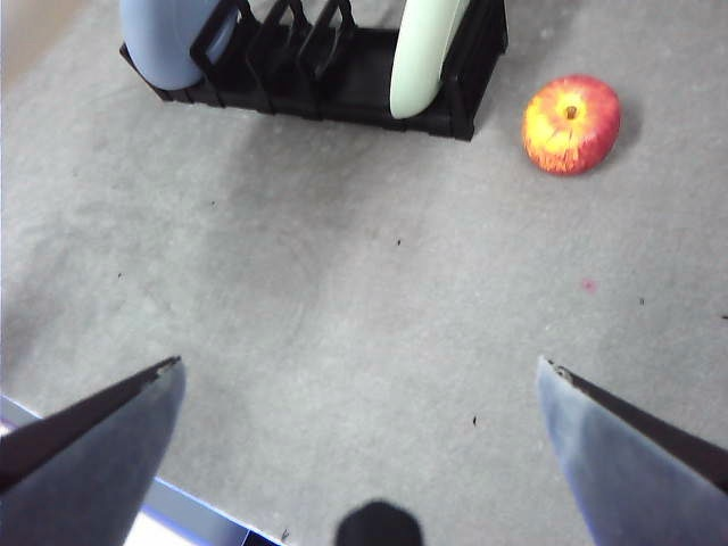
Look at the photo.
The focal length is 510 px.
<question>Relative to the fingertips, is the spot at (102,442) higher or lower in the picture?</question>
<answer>The spot at (102,442) is lower in the picture.</answer>
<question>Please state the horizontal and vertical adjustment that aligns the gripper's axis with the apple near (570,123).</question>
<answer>The alignment correction needed for the apple near (570,123) in the gripper's own frame is 14.6 centimeters right and 3.7 centimeters up.</answer>
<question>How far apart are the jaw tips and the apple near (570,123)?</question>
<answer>The apple near (570,123) sits 31.7 centimeters from the gripper's fingertips.</answer>
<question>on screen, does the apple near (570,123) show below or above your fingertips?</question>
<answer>In the photo, the apple near (570,123) is above the fingertips.</answer>
